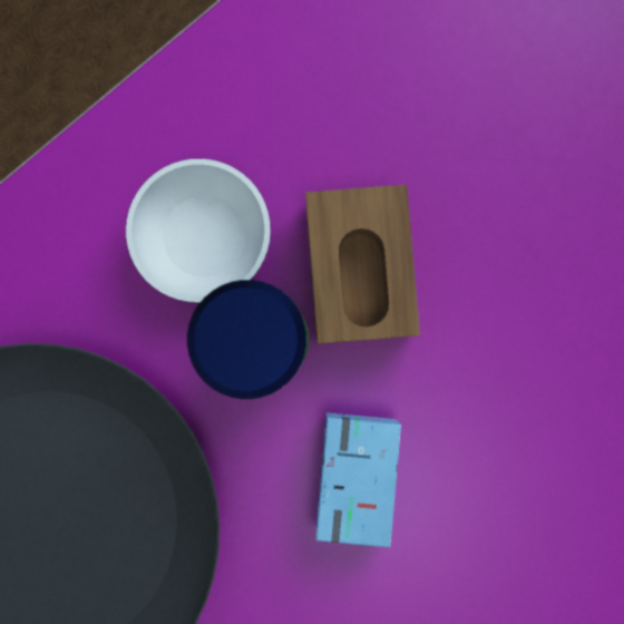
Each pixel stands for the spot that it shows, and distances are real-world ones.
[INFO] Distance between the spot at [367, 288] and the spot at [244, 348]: 5 inches
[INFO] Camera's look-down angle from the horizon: 87 degrees
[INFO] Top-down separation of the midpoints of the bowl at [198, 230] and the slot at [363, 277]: 4 inches
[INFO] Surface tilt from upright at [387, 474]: 90 degrees
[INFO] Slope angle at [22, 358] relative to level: 41 degrees
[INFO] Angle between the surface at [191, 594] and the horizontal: 37 degrees
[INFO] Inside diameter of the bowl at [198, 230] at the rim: 3 inches
